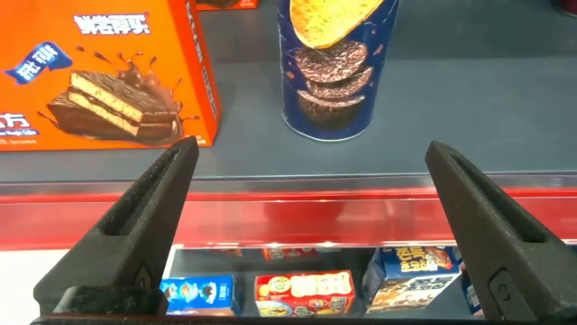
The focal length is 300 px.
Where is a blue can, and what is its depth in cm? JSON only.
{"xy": [335, 32], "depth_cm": 15.2}
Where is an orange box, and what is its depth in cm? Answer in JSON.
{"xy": [109, 87], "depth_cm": 17.2}
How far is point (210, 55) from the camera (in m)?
0.279
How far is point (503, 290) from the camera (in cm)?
7.9
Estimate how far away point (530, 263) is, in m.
0.071
